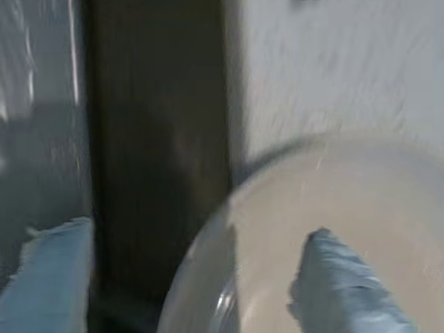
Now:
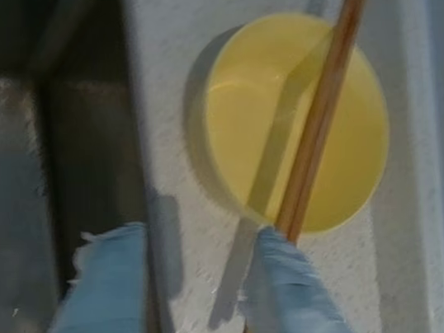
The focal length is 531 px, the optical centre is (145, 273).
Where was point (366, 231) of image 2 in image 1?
out of view
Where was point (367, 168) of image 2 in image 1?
out of view
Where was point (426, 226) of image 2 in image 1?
out of view
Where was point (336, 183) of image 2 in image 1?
out of view
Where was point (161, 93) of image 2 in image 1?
out of view
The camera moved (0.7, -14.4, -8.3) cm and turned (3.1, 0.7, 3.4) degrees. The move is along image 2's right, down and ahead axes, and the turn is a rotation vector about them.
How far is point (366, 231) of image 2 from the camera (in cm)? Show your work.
Same point in image 1: out of view, so can't triangulate
Estimated depth: about 36.8 cm
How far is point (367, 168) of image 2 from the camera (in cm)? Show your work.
Same point in image 1: out of view, so can't triangulate
Estimated depth: about 32.0 cm
